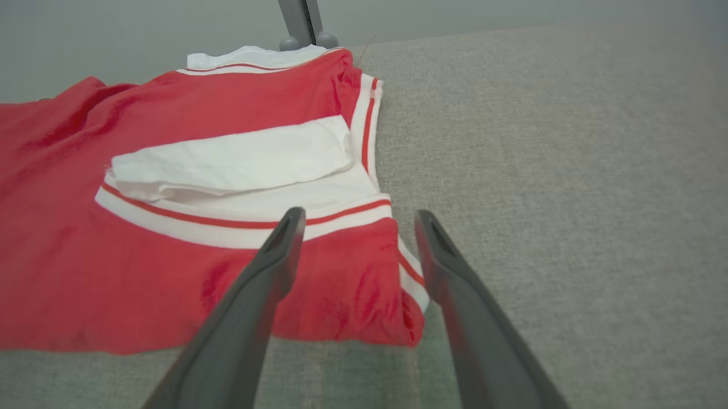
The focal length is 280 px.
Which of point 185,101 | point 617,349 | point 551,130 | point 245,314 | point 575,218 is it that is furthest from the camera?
point 185,101

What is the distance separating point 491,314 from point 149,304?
14.1cm

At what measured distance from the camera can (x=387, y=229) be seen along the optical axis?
0.409 feet

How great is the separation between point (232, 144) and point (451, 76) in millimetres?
163

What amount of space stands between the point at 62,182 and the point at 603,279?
32.5cm

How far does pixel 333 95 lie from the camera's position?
191mm

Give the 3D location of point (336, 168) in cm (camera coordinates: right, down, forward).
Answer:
(-1.4, -1.8, 15.3)

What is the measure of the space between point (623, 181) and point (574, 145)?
0.031m

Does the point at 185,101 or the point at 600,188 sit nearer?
the point at 600,188

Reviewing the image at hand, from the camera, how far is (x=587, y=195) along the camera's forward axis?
0.141 m

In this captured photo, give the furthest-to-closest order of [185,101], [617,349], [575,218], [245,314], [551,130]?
[185,101] > [551,130] > [575,218] > [617,349] > [245,314]

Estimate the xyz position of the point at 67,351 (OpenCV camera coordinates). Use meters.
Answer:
(-0.143, 0.073, 0.125)

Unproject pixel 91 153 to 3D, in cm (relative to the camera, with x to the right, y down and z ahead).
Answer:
(-19.9, -3.5, 19.6)

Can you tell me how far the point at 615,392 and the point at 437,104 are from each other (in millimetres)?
173

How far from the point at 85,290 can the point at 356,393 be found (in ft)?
0.457

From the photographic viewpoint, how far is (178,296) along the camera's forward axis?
123mm

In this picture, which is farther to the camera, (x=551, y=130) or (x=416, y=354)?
(x=551, y=130)

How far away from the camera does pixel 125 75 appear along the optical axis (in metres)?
0.569

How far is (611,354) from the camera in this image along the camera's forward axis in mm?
104

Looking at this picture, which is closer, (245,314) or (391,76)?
(245,314)

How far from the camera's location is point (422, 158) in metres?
0.165

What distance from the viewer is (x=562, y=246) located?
0.128m

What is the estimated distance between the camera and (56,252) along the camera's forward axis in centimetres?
14.8
